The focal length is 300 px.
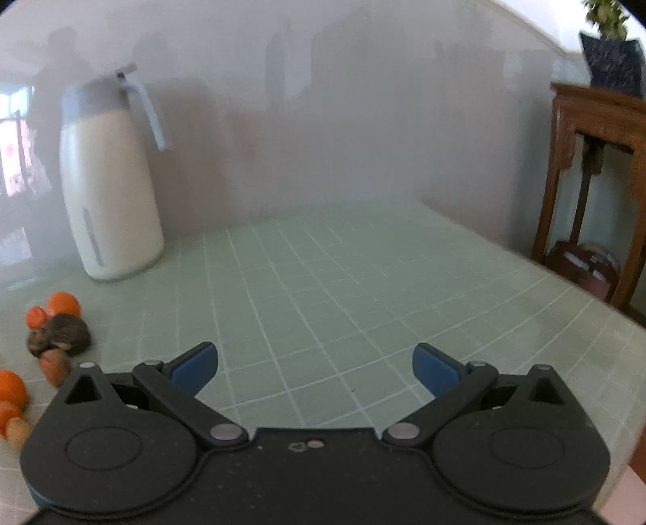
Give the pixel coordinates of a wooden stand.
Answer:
[564,138]

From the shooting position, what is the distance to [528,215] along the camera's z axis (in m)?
0.758

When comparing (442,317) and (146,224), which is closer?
(442,317)

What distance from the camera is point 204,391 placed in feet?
0.613

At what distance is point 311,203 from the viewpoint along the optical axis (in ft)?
1.691

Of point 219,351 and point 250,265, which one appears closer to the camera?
point 219,351

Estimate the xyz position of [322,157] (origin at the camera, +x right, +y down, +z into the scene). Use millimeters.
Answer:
(13, -199, 487)

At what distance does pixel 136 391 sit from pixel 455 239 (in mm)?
415

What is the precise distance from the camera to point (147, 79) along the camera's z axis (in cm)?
33.2

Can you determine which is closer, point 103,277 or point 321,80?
point 103,277

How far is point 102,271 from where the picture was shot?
1.029ft

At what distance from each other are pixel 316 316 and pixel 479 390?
0.194 metres

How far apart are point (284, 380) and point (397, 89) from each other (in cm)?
53.1

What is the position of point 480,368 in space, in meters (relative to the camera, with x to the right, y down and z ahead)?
(0.052, 0.029, 0.081)

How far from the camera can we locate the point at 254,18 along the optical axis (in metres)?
0.340

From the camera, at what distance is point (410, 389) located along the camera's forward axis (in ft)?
0.591

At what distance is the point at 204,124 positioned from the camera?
398mm

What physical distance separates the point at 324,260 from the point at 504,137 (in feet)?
2.089
